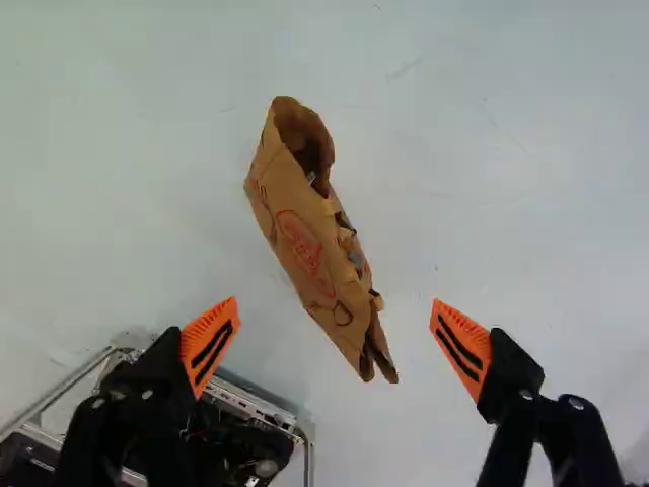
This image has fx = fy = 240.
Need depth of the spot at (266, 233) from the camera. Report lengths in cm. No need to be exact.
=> The camera is 56 centimeters from the spot at (266, 233).
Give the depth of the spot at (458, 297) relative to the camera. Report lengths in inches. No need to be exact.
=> Its depth is about 27 inches.
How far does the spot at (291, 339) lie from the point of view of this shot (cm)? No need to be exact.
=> The camera is 68 centimeters from the spot at (291, 339).
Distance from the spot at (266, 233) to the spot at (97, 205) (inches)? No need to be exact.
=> I'd say 16 inches.
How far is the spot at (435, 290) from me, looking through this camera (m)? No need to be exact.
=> It's 0.68 meters away.
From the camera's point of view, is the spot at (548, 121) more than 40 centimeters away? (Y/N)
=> Y
